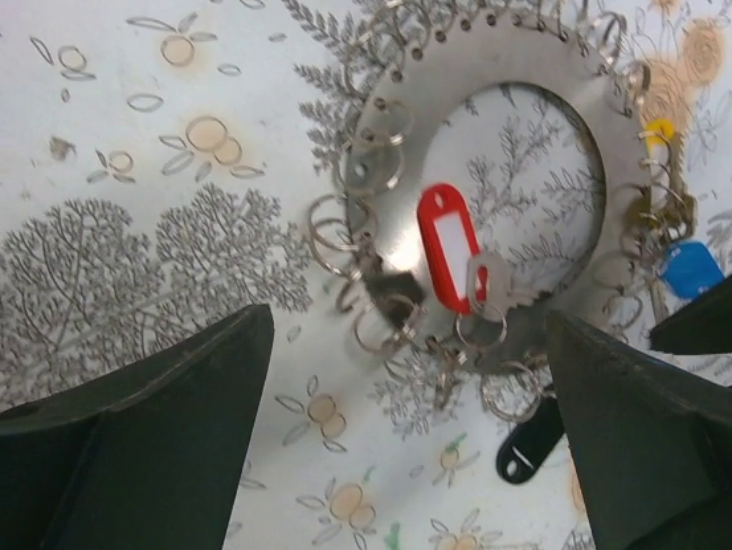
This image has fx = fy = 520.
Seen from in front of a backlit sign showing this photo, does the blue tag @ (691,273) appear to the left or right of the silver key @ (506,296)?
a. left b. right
b
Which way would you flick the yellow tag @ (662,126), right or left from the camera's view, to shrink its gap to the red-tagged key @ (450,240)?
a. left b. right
a
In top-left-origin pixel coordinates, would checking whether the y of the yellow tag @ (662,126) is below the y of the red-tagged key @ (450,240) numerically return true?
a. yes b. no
a
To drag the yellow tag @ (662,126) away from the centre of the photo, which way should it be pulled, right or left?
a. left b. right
b
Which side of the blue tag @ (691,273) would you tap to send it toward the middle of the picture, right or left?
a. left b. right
b
